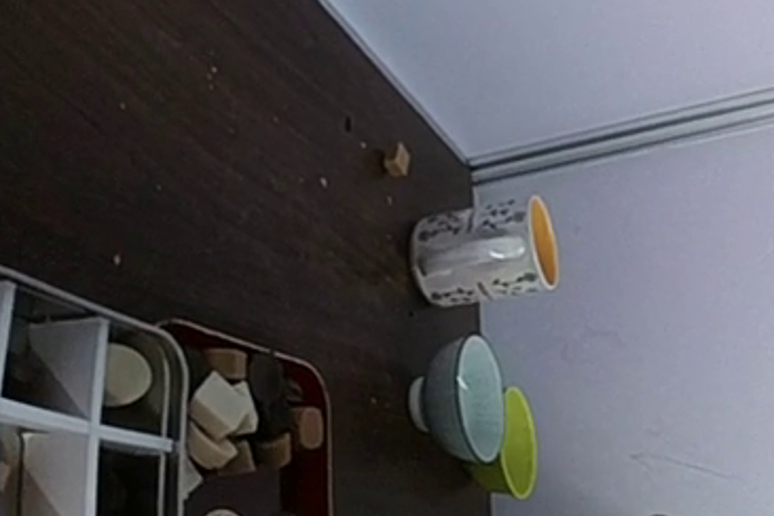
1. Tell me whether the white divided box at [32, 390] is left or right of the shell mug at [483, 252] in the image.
Left
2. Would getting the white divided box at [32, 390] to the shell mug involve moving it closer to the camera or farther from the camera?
Farther
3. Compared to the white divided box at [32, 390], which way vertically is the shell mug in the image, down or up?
Up
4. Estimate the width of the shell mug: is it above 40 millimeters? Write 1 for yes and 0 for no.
1
